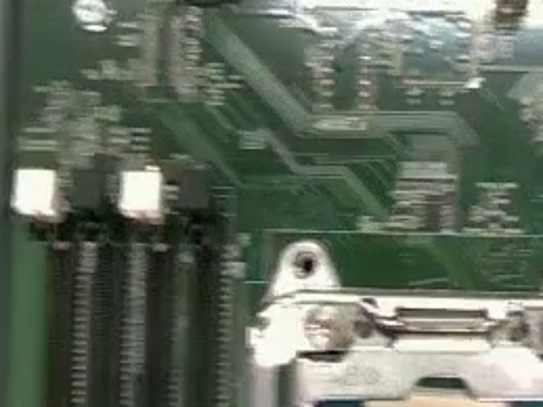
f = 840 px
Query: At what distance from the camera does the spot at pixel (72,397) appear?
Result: 0.17 m, roughly.
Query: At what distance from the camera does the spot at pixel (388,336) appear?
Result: 0.16 m, roughly.
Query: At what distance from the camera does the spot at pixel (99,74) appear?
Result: 0.18 m, roughly.
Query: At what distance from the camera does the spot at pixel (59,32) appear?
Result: 0.18 m, roughly.
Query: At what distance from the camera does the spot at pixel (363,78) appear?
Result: 0.17 m, roughly.
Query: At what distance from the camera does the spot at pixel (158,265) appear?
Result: 0.17 m, roughly.
